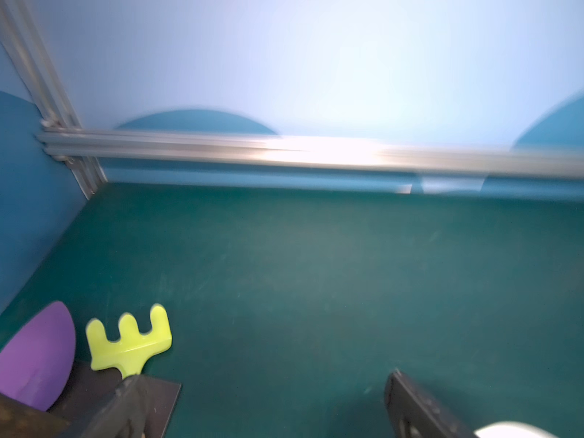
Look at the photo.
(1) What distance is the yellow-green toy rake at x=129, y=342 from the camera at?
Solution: 21.2 cm
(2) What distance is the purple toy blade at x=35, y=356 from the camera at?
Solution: 20.2 cm
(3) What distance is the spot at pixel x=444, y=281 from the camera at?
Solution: 33.2 cm
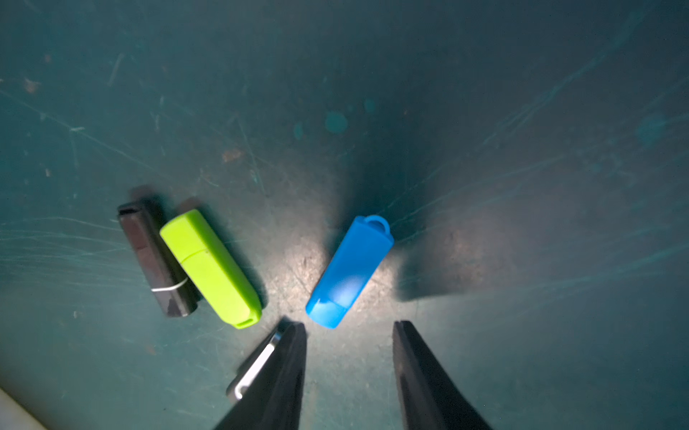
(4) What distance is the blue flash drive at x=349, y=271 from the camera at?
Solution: 10.0 cm
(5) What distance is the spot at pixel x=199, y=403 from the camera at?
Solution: 15.7 cm
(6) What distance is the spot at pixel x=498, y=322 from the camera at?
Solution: 10.5 cm
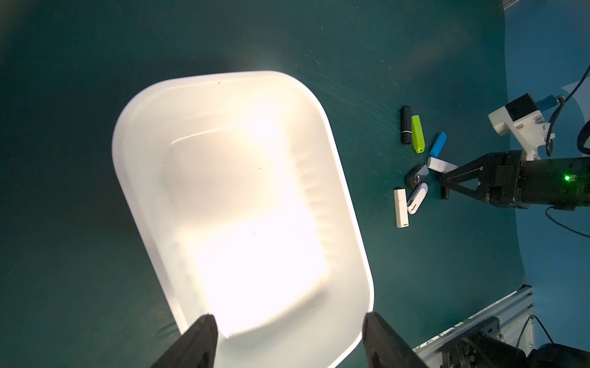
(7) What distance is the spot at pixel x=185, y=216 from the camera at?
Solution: 18.8 cm
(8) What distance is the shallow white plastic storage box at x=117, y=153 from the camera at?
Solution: 11.8 cm
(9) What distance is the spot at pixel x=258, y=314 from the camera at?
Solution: 21.7 cm
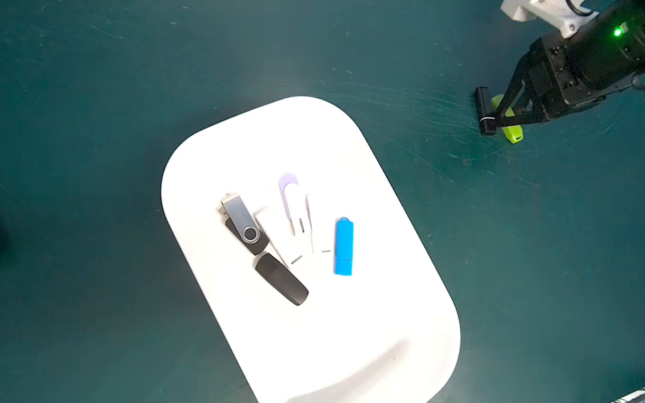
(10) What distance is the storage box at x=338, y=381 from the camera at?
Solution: 26.7 cm
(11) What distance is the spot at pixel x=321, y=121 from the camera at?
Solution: 28.8 cm
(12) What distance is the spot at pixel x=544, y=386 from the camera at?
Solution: 31.9 cm
